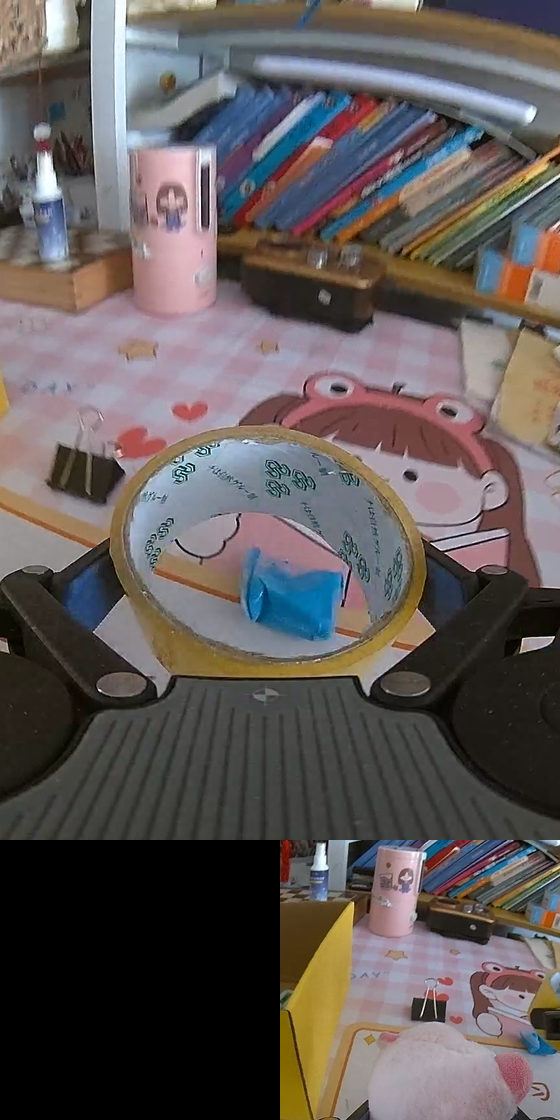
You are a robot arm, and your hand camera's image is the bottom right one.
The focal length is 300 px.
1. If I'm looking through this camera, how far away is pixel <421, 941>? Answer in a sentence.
Measured from the camera, pixel <421, 941> is 21.6 inches away.
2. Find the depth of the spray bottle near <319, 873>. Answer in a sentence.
The spray bottle near <319, 873> has a depth from the camera of 19.3 inches.
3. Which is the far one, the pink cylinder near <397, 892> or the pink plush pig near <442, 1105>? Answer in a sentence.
Comparing how far the pink cylinder near <397, 892> and the pink plush pig near <442, 1105> are from the camera, the farther is the pink cylinder.
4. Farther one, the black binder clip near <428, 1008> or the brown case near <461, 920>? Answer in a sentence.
Ranking the black binder clip near <428, 1008> and the brown case near <461, 920> by depth, the farther comes out as the brown case.
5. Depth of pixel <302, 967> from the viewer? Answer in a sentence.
The distance from the camera to pixel <302, 967> comes out to 14.6 inches.
